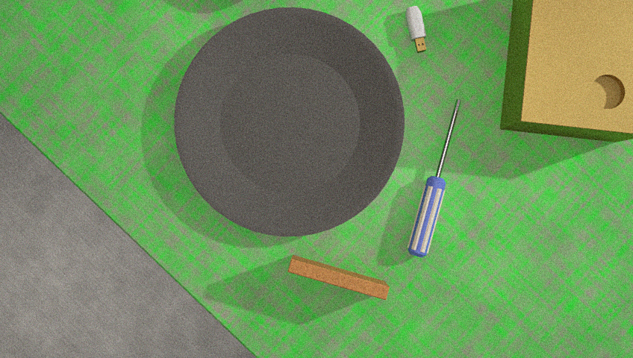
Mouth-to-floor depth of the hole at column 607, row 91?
0.7 cm.

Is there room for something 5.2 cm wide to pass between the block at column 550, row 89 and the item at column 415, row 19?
Yes.

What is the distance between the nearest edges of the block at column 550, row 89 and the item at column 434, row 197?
4.0 cm.

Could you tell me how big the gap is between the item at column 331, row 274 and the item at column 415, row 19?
21.1 cm.

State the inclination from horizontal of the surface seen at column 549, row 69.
0 degrees.

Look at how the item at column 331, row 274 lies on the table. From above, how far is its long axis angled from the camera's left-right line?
16 degrees.

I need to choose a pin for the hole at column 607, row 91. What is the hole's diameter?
2.9 cm.

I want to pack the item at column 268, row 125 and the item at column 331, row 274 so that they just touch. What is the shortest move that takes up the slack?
1.8 cm.

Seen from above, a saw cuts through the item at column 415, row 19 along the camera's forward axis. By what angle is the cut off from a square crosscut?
78 degrees.

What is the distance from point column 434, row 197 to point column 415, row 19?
16.4 cm.

